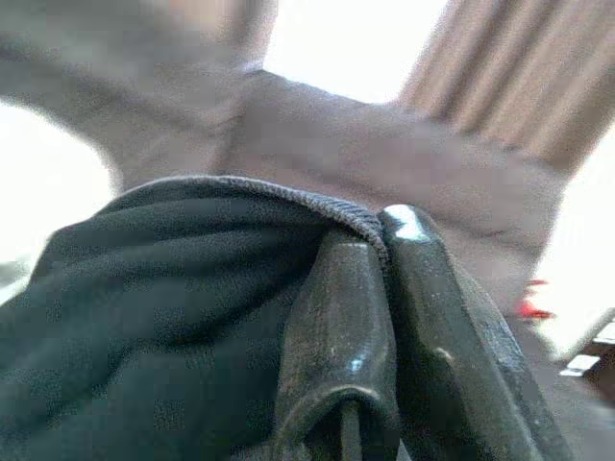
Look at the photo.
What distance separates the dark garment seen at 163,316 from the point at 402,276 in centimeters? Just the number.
5.3
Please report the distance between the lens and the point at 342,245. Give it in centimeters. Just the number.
7.4
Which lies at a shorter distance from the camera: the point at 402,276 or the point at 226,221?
point at 402,276
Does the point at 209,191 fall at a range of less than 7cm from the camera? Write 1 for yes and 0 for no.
0
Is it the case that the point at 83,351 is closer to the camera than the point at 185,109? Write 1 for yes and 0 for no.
1
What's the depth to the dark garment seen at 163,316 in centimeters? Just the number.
8.6
